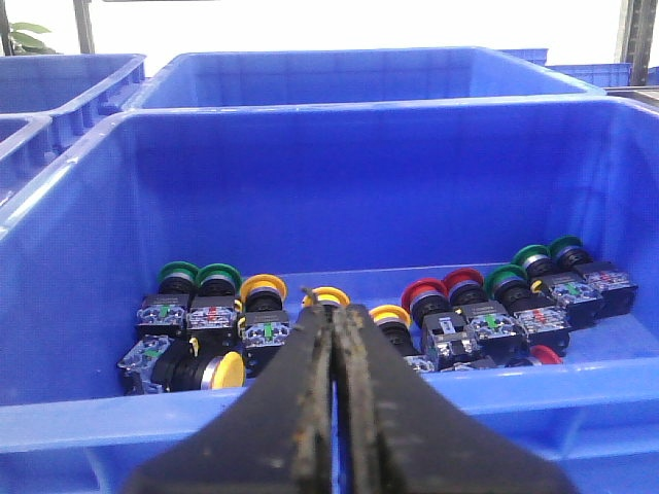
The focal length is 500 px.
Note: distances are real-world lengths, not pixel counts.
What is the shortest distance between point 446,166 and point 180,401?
0.342 metres

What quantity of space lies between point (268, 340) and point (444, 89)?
518 mm

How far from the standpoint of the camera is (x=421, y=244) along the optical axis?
0.472 meters

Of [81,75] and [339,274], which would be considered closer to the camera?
[339,274]

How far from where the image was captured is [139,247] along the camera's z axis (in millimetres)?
406

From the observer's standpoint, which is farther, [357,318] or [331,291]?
[331,291]

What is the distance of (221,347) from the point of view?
37.5 cm

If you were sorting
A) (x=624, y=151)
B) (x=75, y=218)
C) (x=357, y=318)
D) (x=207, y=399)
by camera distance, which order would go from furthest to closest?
(x=624, y=151), (x=75, y=218), (x=207, y=399), (x=357, y=318)

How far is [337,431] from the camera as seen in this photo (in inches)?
4.09

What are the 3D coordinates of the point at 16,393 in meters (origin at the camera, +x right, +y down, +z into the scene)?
(-0.137, 0.074, 0.222)

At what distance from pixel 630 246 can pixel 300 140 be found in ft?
0.933

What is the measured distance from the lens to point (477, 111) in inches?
16.52

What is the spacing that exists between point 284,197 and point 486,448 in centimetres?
38.3

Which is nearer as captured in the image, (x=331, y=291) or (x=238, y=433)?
(x=238, y=433)

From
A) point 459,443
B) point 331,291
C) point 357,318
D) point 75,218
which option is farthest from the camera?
point 331,291

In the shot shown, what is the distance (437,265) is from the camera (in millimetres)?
483

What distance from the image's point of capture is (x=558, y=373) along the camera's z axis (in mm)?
152

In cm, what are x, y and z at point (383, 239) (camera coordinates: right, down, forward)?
(4.9, 1.4, 46.6)

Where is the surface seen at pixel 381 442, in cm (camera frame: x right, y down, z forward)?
(0.7, 2.8, 6.6)

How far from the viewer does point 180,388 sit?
32.9cm

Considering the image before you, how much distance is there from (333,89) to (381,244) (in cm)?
33.9

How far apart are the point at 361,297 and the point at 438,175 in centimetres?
12.6

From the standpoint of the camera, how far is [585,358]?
375 mm
